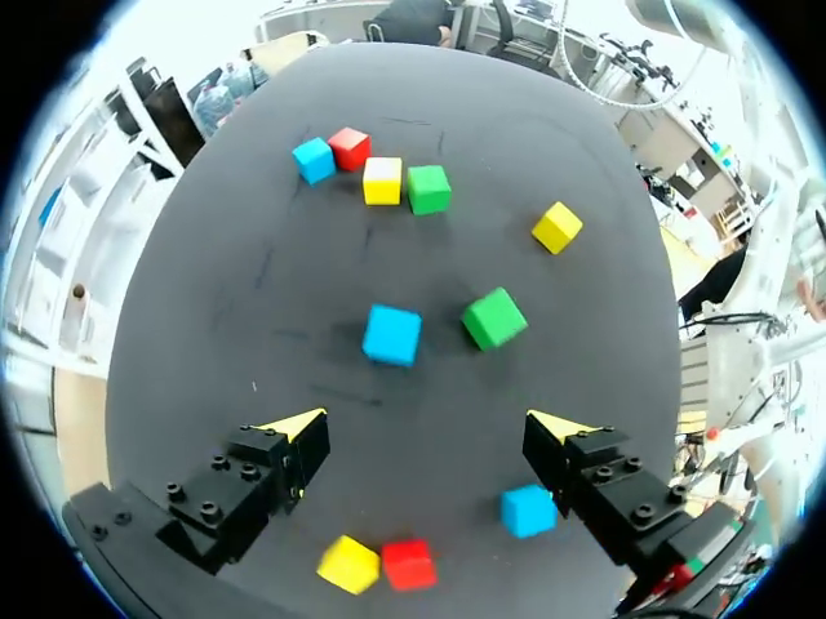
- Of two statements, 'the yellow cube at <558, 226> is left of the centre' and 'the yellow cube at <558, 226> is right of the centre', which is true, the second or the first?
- the second
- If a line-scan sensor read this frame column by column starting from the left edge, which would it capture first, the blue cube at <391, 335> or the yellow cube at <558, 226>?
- the blue cube
